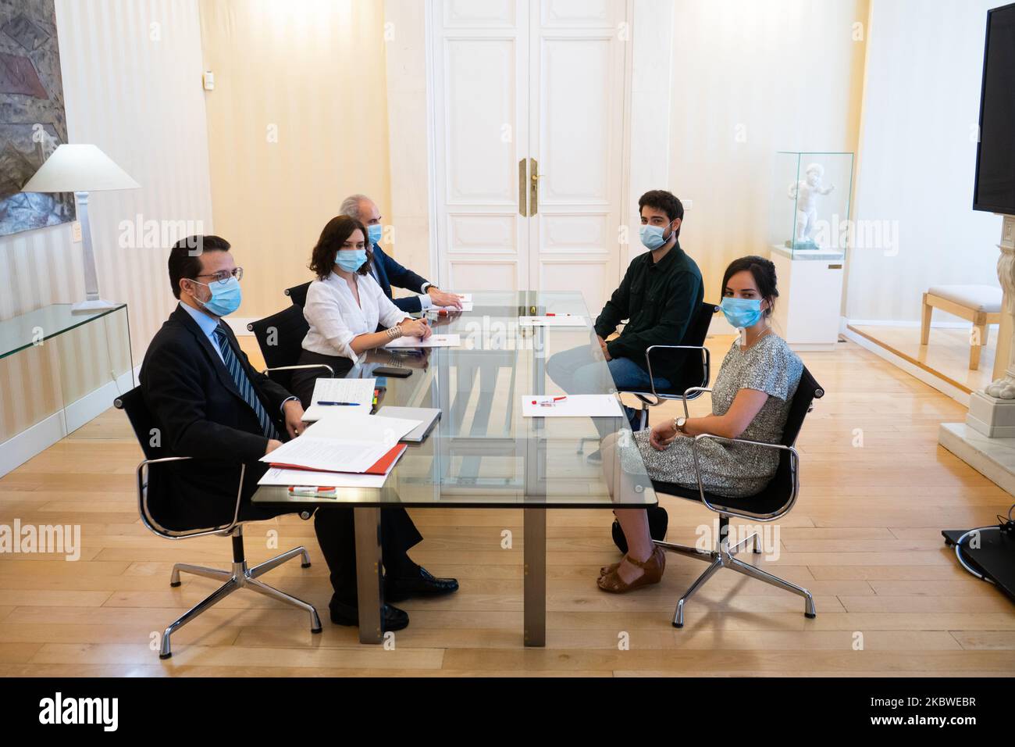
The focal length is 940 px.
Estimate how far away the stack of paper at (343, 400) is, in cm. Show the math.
Edge pixels: (305, 409), (373, 407)
Actual span ≈ 22.7 cm
Apparent span = sqrt((373 - 305)^2 + (409 - 407)^2) = 68 px
Depth = focal length * actual span / apparent span = 940 * 22.7 / 68 = 313.8 cm
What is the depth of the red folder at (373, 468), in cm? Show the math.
Edge pixels: (269, 466), (406, 446)
Actual span ≈ 37.7 cm
Apparent span = sqrt((406 - 269)^2 + (466 - 446)^2) = 138 px
Depth = focal length * actual span / apparent span = 940 * 37.7 / 138 = 256.8 cm
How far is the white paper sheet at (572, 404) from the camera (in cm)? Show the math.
Edge pixels: (522, 406), (621, 406)
Actual span ≈ 32.1 cm
Apparent span = 621 - 522 = 99 px
Depth = focal length * actual span / apparent span = 940 * 32.1 / 99 = 304.8 cm
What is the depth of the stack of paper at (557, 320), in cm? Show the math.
Edge pixels: (518, 320), (587, 320)
Actual span ≈ 33.0 cm
Apparent span = 587 - 518 = 69 px
Depth = focal length * actual span / apparent span = 940 * 33.0 / 69 = 449.6 cm
